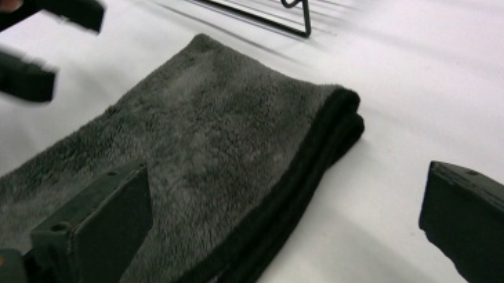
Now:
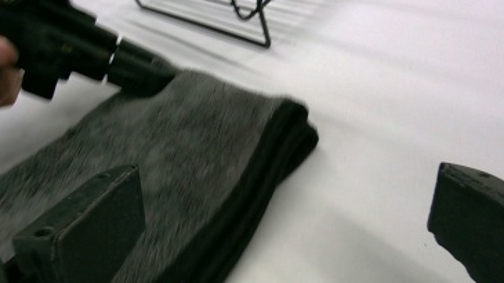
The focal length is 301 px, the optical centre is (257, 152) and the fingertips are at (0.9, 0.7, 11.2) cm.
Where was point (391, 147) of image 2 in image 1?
[438, 141]
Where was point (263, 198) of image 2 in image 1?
[312, 183]
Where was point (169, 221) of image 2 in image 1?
[216, 203]
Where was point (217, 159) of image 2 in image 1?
[264, 145]
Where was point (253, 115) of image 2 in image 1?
[301, 102]
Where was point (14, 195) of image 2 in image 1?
[60, 170]
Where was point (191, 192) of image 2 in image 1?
[238, 176]
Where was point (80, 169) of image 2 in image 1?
[123, 149]
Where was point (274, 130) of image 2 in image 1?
[326, 118]
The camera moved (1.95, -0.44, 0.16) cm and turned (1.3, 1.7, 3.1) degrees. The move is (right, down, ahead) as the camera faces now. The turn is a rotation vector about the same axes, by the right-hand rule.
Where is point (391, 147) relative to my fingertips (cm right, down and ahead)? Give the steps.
In image 1: (438, 141)
Lens distortion: small
Corrected for the turn = (438, 141) rotated by (-1.3, -1.7, -3.1) degrees = (425, 139)
Disparity in x = 425 - 391 = 34 px
Pixels from centre = 425 - 257 = 168 px
Depth = (focal length · move right - pixels from centre · move ahead) / disparity = (301 · 1.95 - 168 · 0.16) / 34 = (586.95 - 26.88) / 34 = 560.07 / 34 = 16.5 cm
Right of the camera = (x - centre x) · depth / focal length = (391 - 257) · 16.5 / 301 = 7.3 cm
Down from the camera = (y - centre y) · depth / focal length = (147 - 152) · 16.5 / 301 = -0.3 cm
From the fingertips = (right, down, depth) - fingertips = (7.3, -0.3, 16.5) - (0.9, 0.7, 11.2) = (6.4, -1.0, 5.3) cm
Is that point where the fingertips would close? no
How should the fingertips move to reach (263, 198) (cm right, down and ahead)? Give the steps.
In image 1: (312, 183)
Lens distortion: small
Corrected for the turn = (312, 183) rotated by (-1.3, -1.7, -3.1) degrees = (305, 187)
Disparity in x = 305 - 263 = 42 px
Pixels from centre = 305 - 257 = 48 px
Depth = (focal length · move right - pixels from centre · move ahead) / disparity = (301 · 1.95 - 48 · 0.16) / 42 = (586.95 - 7.68) / 42 = 579.27 / 42 = 13.8 cm
Right of the camera = (x - centre x) · depth / focal length = (263 - 257) · 13.8 / 301 = 0.3 cm
Down from the camera = (y - centre y) · depth / focal length = (198 - 152) · 13.8 / 301 = 2.1 cm
From the fingertips = (right, down, depth) - fingertips = (0.3, 2.1, 13.8) - (0.9, 0.7, 11.2) = (-0.6, 1.4, 2.6) cm
Is that point where the fingertips would close? no
